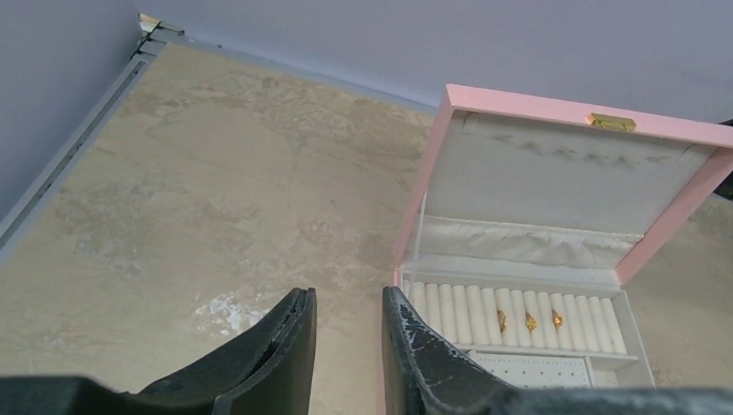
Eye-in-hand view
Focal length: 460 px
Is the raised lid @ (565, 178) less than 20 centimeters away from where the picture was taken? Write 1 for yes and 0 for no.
0
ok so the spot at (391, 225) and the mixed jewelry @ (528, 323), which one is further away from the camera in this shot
spot at (391, 225)
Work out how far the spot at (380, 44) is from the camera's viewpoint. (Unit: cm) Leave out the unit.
61.2
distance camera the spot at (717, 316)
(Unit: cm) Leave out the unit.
53.8
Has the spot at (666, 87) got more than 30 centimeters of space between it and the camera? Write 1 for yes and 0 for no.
1
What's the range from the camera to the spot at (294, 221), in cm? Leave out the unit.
51.0
